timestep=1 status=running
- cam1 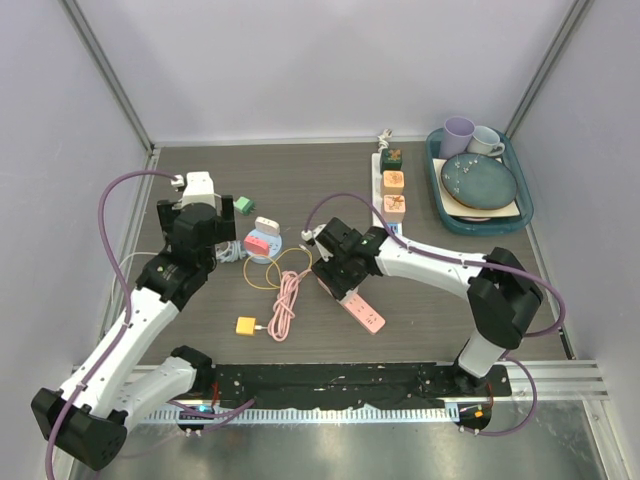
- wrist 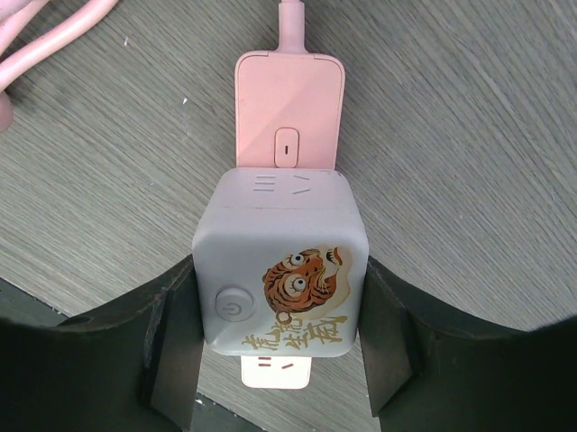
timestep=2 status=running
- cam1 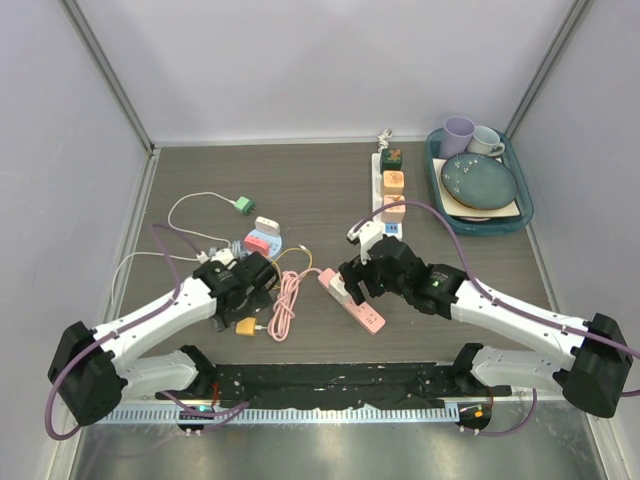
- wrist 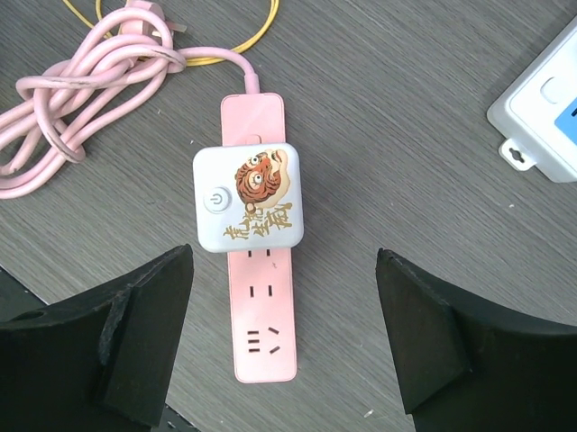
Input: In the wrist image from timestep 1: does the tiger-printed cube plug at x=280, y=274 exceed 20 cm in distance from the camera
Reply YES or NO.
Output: NO
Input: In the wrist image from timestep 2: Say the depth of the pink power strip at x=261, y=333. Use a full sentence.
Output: The pink power strip at x=261, y=333 is at a depth of 24.4 cm.
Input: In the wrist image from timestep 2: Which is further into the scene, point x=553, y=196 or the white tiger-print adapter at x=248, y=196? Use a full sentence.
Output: Seen from the camera, of point x=553, y=196 and the white tiger-print adapter at x=248, y=196 the further one is point x=553, y=196.
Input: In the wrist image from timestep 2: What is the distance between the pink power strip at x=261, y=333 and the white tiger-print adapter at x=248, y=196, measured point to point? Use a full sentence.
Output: Going straight from the pink power strip at x=261, y=333 to the white tiger-print adapter at x=248, y=196 covers 10.9 cm.
